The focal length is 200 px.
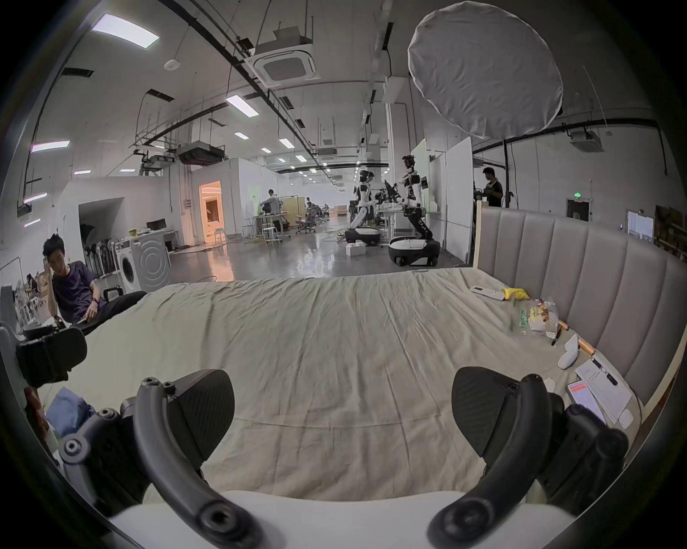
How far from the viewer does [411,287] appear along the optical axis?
83.1cm

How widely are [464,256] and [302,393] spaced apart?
283.2 cm

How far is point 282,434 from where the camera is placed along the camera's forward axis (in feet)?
0.869

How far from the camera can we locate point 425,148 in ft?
10.067

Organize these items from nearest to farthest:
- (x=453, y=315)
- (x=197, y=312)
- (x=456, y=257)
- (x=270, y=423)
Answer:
(x=270, y=423) < (x=453, y=315) < (x=197, y=312) < (x=456, y=257)

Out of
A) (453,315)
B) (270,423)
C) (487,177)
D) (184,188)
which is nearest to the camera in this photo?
(270,423)

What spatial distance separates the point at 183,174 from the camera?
17.287ft

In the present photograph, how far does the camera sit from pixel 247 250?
4827mm

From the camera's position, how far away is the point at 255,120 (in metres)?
5.249

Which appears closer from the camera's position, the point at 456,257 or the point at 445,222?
the point at 456,257

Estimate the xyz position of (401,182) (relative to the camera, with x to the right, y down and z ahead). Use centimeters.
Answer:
(77.1, -124.5, 248.9)

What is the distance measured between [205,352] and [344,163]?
7.910 metres

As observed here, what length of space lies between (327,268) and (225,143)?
22.241ft

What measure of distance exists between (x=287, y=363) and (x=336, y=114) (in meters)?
8.094

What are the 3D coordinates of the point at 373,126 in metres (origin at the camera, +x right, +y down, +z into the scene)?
(1.032, -5.212, 5.871)

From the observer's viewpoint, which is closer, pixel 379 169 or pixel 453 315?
pixel 453 315

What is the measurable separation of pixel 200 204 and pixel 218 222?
40.98 inches

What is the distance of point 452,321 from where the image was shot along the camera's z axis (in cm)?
56.1

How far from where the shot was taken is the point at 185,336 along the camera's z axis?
51.5 centimetres

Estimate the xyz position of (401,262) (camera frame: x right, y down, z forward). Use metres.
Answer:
(0.783, -0.172, 2.685)

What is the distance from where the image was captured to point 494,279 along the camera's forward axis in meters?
0.812

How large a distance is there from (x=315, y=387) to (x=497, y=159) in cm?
975.5

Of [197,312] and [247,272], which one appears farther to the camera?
[247,272]
